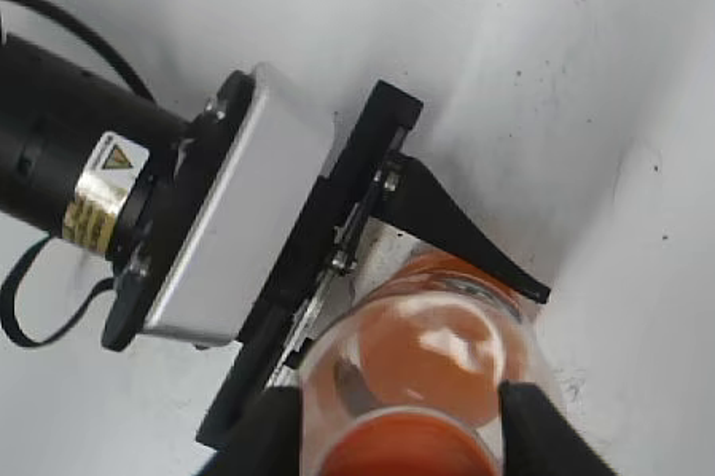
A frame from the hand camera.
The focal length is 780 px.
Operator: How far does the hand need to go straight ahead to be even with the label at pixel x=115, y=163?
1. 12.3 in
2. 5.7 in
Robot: 2. 5.7 in
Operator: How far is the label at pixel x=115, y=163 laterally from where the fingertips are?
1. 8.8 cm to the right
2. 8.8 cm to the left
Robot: 2. 8.8 cm to the left
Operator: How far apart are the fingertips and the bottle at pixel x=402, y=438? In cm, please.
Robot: 1.1 cm
